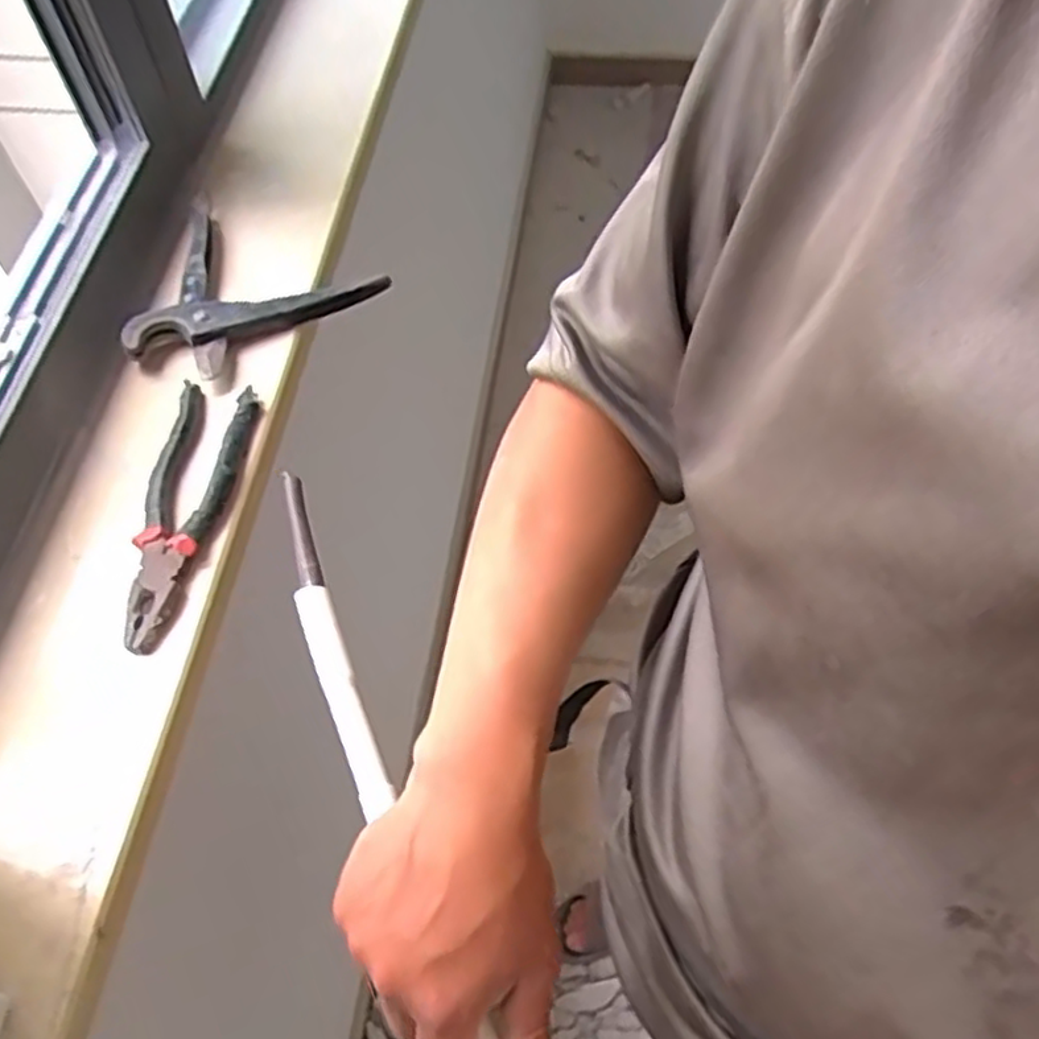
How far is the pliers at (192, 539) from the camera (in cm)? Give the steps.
Opposite edges: (245, 387), (146, 656)
Real span parallel to the image plane ≈ 18.3 cm
Span in the image = √((245 - 146)² + (656 - 387)²) = 287 px
Focal length ≈ 840 px
Distance from the camera = focal length · real span / span in the image = 840 · 18.3 / 287 = 53.6 cm
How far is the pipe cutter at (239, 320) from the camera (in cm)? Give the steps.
Opposite edges: (193, 211), (391, 284)
Real span parallel to the image plane ≈ 15.5 cm
Span in the image = √((391 - 193)² + (284 - 211)²) = 211 px
Distance from the camera = focal length · real span / span in the image = 840 · 15.5 / 211 = 61.7 cm
